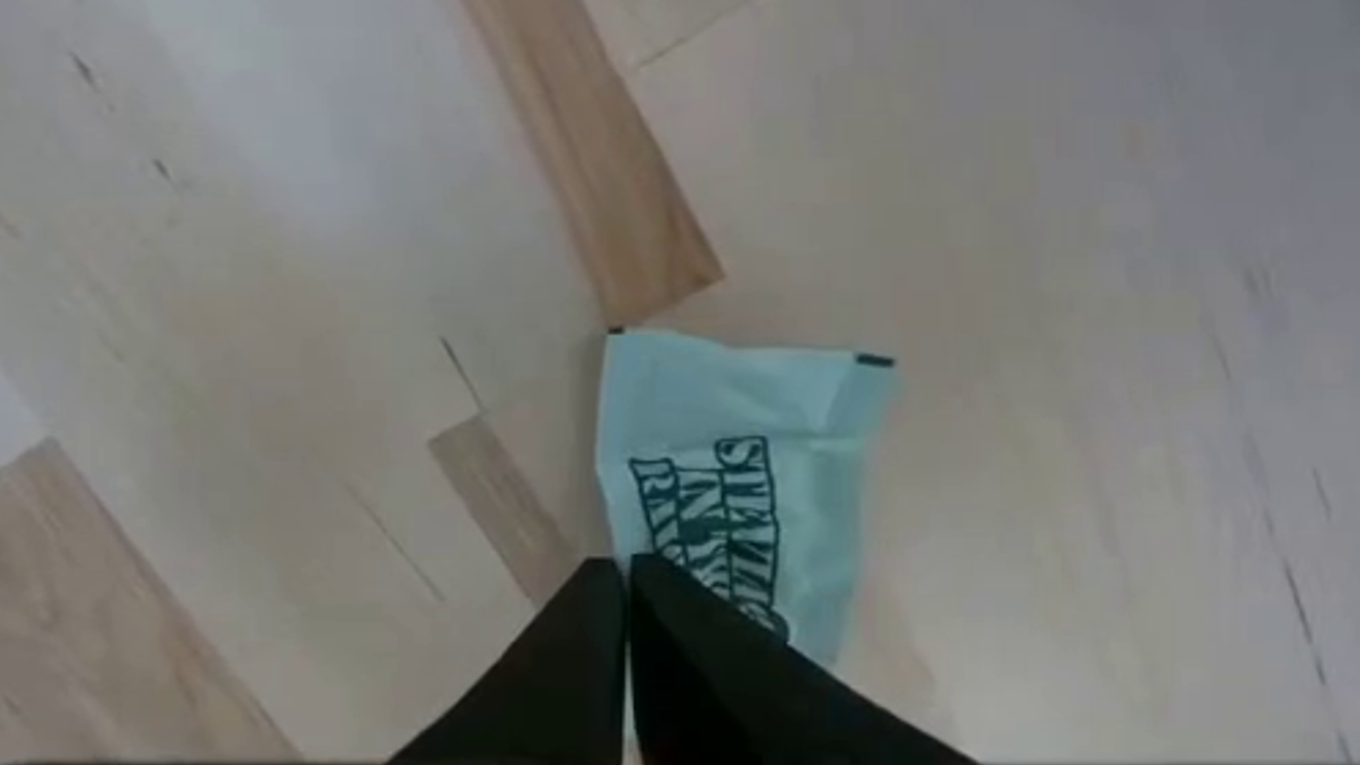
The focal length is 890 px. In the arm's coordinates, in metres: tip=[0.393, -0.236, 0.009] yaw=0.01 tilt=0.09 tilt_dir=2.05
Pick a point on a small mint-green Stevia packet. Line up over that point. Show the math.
Small mint-green Stevia packet: at (744, 500)
Going straight down, the gripper lands at: (632, 578)
Error right in the image ~ 0.013 m
Error up in the image ~ 0.013 m
Image right, in the arm's axes = (cos(yaw), sin(yaw)) = (cos(0.01), sin(0.01)) = (1.000, 0.010)
Image up, in the arm's axes = (-sin(yaw), cos(yaw)) = (-0.010, 1.000)
Move = error right * image right + error up * image up = 0.013 * (1.000, 0.010) + 0.013 * (-0.010, 1.000) = (0.013, 0.013) m
Goal = tip + move = (0.393, -0.236) + (0.013, 0.013) = (0.406, -0.223) m
Length of the move = sqrt(0.013**2 + 0.013**2) = 0.018 m
Already lined up (within 0.02 m)? 0.018 < 0.02, so yes
